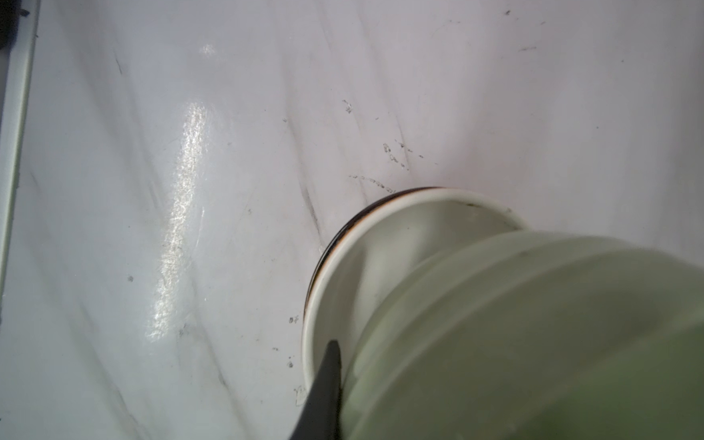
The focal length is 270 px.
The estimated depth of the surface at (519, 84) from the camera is 18 centimetres.
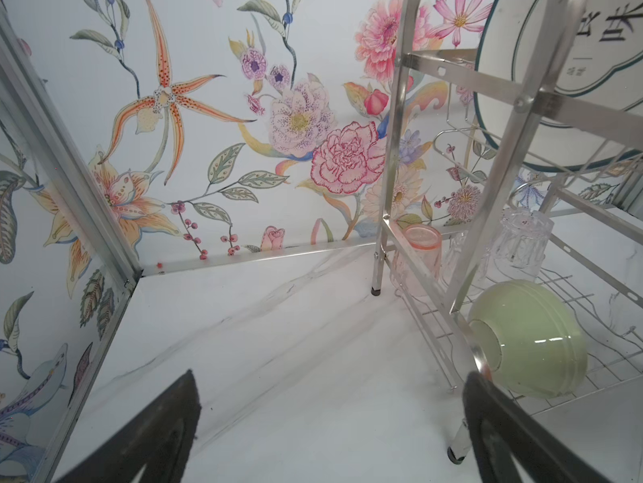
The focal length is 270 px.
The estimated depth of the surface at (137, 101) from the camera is 40 centimetres.
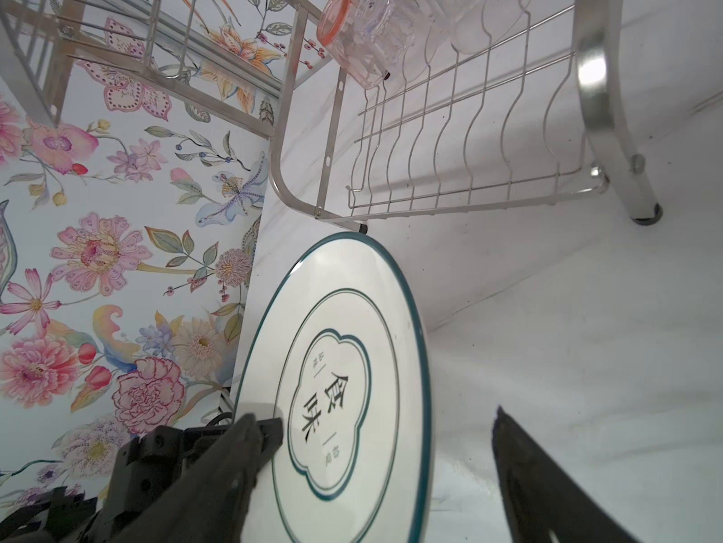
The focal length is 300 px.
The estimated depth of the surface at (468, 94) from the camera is 32 centimetres.
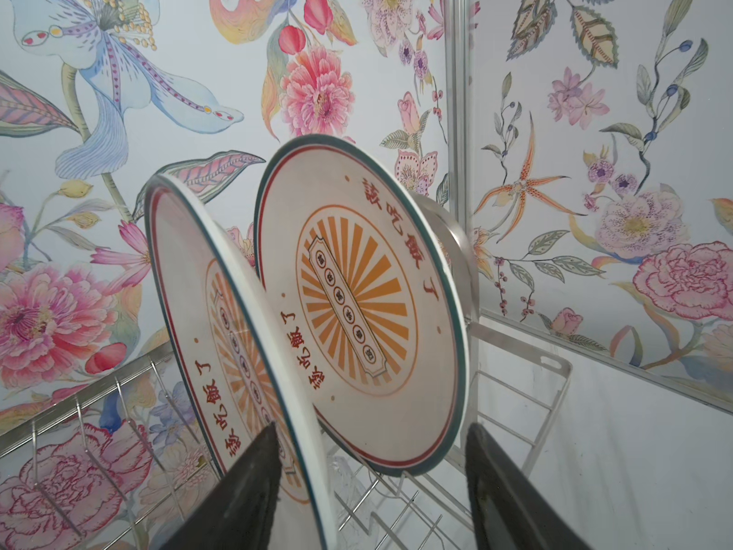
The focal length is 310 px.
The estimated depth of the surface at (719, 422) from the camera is 45 centimetres.
